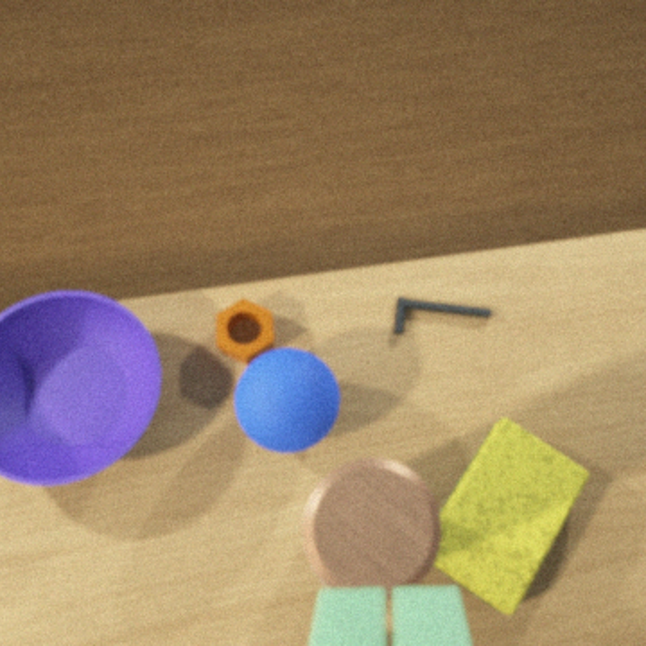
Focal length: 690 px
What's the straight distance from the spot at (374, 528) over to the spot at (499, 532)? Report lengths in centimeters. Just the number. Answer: 13.2
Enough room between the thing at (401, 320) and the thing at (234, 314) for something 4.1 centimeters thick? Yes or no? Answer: yes
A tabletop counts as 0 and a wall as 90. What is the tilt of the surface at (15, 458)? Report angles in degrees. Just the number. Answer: 52
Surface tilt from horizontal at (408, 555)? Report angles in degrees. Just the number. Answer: 0
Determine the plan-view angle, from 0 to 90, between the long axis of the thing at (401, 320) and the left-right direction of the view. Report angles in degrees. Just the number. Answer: 7
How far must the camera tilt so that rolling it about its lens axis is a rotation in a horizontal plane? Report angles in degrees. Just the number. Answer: 19
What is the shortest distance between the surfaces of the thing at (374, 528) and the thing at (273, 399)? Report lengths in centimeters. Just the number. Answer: 2.7
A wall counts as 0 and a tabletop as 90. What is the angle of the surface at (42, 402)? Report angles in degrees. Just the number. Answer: 90
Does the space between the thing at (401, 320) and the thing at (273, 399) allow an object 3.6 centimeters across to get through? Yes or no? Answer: yes
